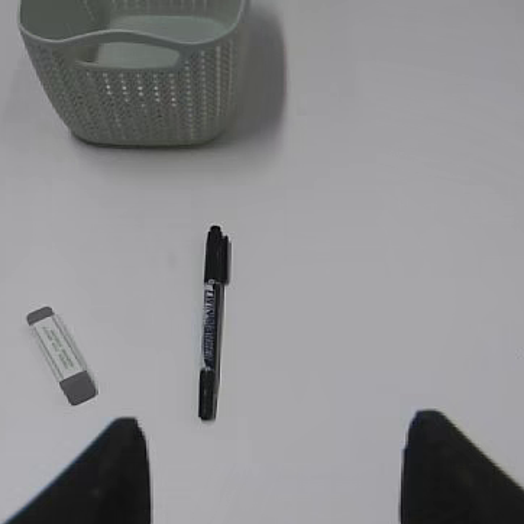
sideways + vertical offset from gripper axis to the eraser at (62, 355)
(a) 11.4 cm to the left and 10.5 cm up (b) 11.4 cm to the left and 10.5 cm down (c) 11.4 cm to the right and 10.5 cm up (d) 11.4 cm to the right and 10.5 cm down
b
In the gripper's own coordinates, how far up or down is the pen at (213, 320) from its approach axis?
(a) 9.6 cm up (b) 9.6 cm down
b
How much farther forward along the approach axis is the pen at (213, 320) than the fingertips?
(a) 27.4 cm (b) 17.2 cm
a
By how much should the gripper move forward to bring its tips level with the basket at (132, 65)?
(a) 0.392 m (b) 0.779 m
a
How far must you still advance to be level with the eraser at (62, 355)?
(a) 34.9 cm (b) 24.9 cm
b
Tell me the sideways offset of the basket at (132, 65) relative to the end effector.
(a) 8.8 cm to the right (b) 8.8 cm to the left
b
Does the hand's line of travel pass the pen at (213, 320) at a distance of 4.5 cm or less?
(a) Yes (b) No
b
